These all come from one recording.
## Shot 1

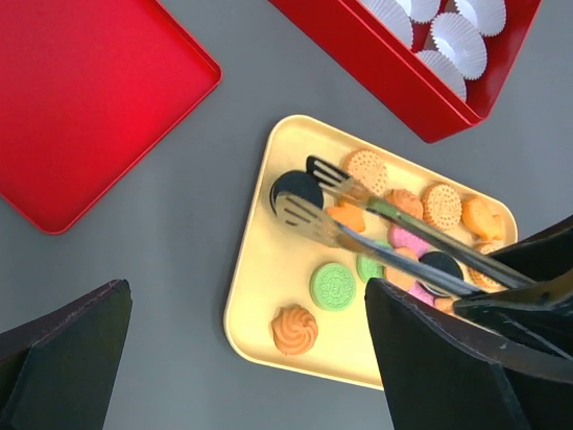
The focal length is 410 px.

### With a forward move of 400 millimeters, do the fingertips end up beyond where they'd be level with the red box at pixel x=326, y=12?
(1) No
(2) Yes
2

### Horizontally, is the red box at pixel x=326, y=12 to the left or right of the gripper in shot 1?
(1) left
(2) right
2

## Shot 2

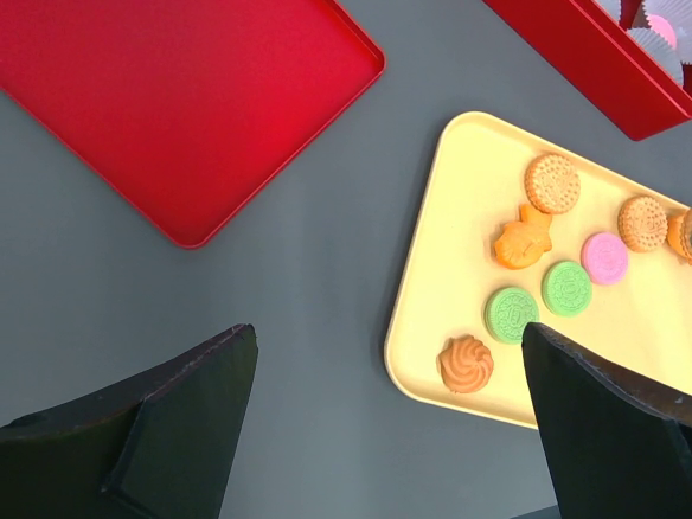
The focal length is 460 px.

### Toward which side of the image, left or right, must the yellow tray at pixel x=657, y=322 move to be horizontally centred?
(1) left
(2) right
1

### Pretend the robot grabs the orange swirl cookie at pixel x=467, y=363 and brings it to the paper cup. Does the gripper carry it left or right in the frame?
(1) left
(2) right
2

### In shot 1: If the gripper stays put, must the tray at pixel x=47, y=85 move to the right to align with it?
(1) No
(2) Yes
2

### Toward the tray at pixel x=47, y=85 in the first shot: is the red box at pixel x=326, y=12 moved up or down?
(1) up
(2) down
2

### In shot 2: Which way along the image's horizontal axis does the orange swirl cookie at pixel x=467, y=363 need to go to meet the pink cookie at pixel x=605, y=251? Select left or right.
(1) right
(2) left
1

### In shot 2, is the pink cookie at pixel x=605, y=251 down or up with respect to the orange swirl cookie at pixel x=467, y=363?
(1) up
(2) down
1

